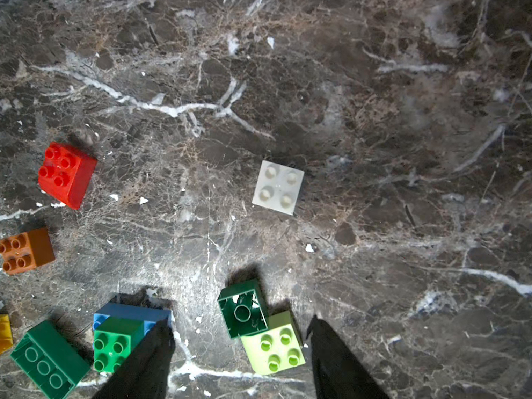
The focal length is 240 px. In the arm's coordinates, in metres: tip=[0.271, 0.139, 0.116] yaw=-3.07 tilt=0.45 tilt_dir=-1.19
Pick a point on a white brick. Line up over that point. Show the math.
White brick: at (278, 186)
Where the gripper would land: (257, 253)
Gap right in the picture ≈ 0.017 m
Gap up in the picture ≈ 0.053 m
Picture right, in the arm's axes = (cos(yaw), sin(yaw)) = (cos(-3.07), sin(-3.07)) = (-0.997, -0.072)
Picture up, in the arm's axes = (-sin(yaw), cos(yaw)) = (0.072, -0.997)
Move = gap right × picture right + gap up × picture up = 0.017 × (-0.997, -0.072) + 0.053 × (0.072, -0.997) = (-0.013, -0.054) m
New position = tip + move = (0.271, 0.139) + (-0.013, -0.054) = (0.258, 0.085) m
Length of the move = √((-0.013)² + (-0.054)²) = 0.056 m
Lined up already (within 0.02 m)? 0.056 ≥ 0.02, so no
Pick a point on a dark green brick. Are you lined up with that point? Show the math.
Dark green brick: at (241, 309)
Where the gripper would land: (257, 253)
Gap right in the picture ≈ -0.012 m
Gap up in the picture ≈ -0.039 m
Picture right, in the arm's axes = (cos(yaw), sin(yaw)) = (cos(-3.07), sin(-3.07)) = (-0.997, -0.072)
Picture up, in the arm's axes = (-sin(yaw), cos(yaw)) = (0.072, -0.997)
Move = gap right × picture right + gap up × picture up = -0.012 × (-0.997, -0.072) + (-0.039) × (0.072, -0.997) = (0.009, 0.040) m
New position = tip + move = (0.271, 0.139) + (0.009, 0.040) = (0.280, 0.179) m
Length of the move = √(0.009² + 0.040²) = 0.041 m
Lined up (within 0.02 m)? 0.041 ≥ 0.02, so no
